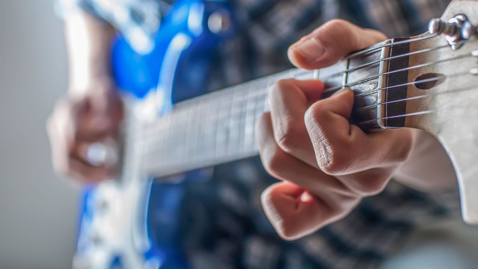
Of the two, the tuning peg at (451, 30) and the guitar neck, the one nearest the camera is the tuning peg.
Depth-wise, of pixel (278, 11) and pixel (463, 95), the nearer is pixel (463, 95).
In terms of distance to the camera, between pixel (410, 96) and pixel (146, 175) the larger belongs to pixel (146, 175).
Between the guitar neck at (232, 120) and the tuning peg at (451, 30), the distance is 223 mm.
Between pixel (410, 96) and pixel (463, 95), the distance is 26 mm.
